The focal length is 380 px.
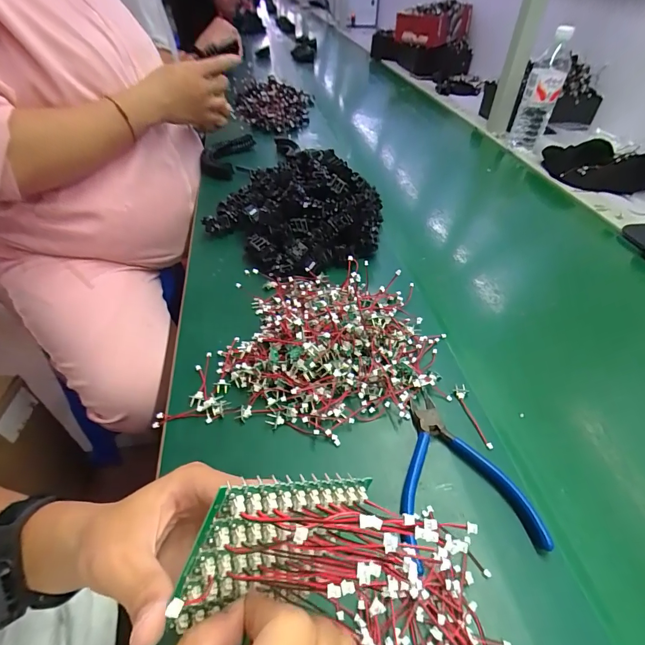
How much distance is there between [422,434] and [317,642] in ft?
0.67

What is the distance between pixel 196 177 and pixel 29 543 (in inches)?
25.42

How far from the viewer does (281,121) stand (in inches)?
37.83

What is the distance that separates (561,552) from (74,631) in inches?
16.89

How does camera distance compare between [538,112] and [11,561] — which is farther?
[538,112]

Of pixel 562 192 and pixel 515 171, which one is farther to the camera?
pixel 515 171

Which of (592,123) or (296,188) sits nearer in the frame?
(296,188)

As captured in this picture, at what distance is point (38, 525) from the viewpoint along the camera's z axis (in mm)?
246

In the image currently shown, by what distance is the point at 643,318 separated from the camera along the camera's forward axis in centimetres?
67.2

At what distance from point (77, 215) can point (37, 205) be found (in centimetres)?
5.3

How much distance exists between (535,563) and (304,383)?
0.22 metres

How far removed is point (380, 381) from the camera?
0.36m

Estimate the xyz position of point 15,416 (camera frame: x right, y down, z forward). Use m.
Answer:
(-0.629, 0.195, 0.780)

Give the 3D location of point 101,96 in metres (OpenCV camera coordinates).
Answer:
(-0.315, -0.322, 0.555)

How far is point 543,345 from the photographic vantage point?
2.660ft

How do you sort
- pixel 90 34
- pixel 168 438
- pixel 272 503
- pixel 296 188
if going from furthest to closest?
1. pixel 90 34
2. pixel 296 188
3. pixel 168 438
4. pixel 272 503

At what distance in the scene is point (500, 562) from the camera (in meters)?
0.26

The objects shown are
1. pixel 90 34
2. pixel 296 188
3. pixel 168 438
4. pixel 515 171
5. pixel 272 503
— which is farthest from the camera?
pixel 515 171

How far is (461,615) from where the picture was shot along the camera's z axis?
231 mm

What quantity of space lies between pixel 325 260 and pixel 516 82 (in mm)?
845

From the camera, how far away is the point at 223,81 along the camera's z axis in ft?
2.12

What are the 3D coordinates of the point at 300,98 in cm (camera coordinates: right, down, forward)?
(-6.2, -63.4, 109.4)

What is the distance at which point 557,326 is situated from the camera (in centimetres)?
78.3
